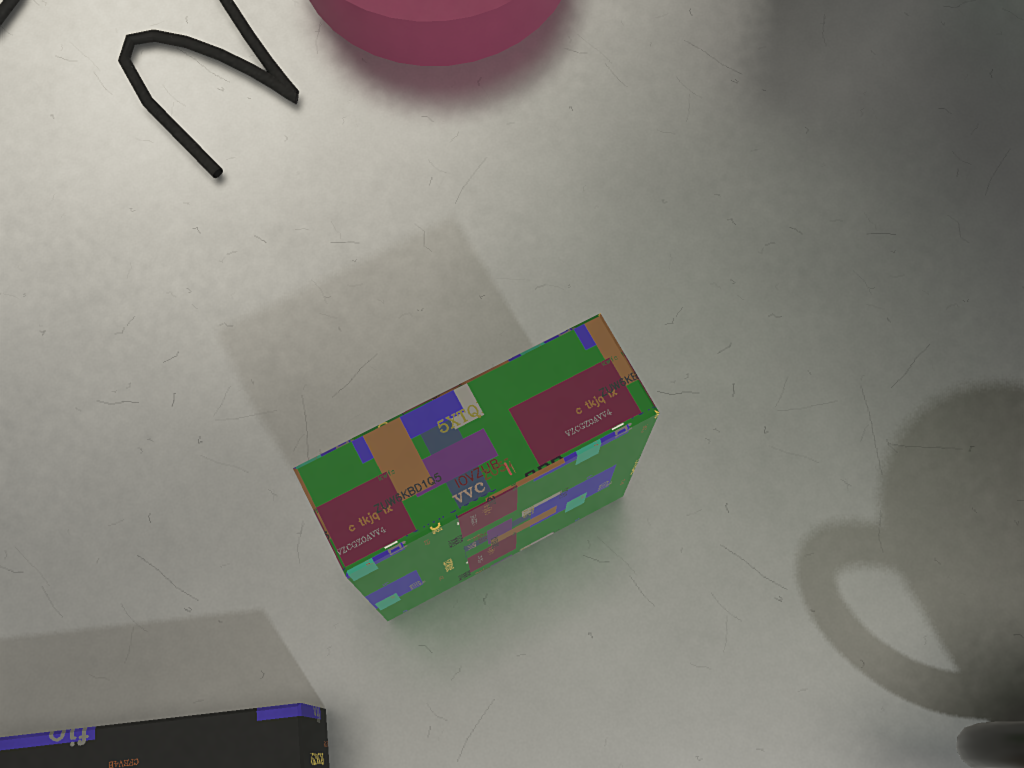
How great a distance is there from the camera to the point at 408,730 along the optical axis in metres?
0.314

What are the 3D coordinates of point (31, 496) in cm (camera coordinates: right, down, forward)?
(-13.6, 3.2, 33.3)

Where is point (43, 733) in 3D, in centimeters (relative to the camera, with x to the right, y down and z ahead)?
(-10.9, 8.2, 27.5)

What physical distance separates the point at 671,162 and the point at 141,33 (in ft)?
0.565

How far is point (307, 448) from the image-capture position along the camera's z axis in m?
0.337

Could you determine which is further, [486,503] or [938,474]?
[938,474]

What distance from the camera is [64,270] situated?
0.354 meters

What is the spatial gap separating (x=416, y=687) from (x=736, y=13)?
233 mm

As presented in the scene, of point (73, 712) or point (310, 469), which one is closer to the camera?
point (310, 469)

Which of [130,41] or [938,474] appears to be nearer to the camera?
[938,474]

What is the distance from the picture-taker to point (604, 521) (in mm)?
331

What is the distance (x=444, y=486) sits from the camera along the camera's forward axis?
0.245 meters

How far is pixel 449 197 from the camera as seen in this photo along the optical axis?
1.184ft

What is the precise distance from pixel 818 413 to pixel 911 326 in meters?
0.040

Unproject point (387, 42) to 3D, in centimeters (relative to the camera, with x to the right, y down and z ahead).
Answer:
(-3.9, -10.6, 36.6)

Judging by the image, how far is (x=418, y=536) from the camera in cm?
24.2

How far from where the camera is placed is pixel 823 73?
0.374 meters

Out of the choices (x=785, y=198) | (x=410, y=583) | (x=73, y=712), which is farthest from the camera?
(x=785, y=198)

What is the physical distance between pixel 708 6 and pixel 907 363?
132 millimetres

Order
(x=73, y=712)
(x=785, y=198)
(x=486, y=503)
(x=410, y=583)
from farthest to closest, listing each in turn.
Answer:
(x=785, y=198) > (x=73, y=712) > (x=410, y=583) > (x=486, y=503)

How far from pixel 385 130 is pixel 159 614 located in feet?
0.524

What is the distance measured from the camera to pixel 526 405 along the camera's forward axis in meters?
0.250

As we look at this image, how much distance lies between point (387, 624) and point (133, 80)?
0.187 m
